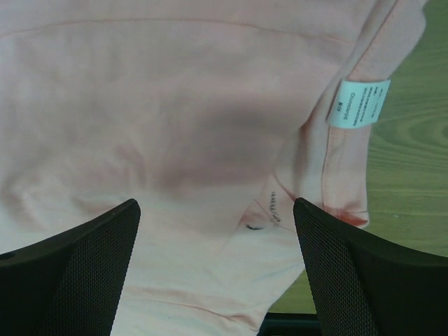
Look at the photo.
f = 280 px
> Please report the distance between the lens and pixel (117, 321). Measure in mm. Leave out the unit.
275
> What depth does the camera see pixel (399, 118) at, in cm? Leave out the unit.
16.3
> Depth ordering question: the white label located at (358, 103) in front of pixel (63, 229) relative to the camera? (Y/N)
Y
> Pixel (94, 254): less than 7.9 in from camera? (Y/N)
Y
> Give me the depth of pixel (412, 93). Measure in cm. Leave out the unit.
15.5
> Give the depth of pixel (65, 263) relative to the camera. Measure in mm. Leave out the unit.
82
